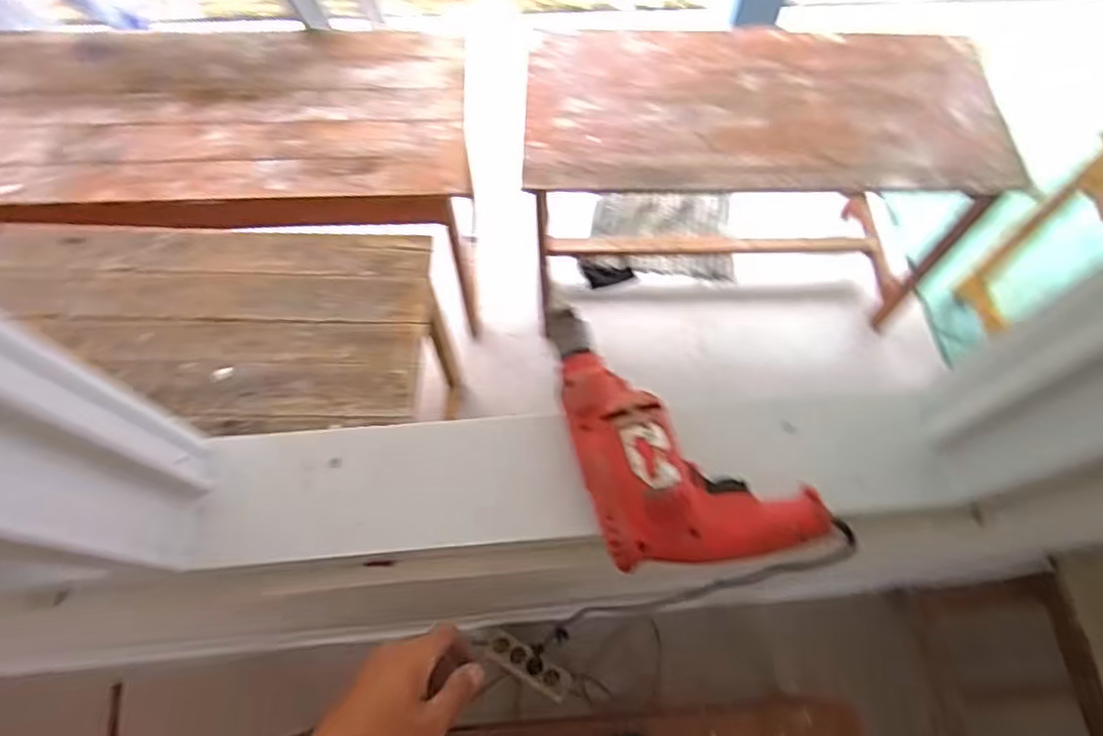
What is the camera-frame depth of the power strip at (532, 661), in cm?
159.8
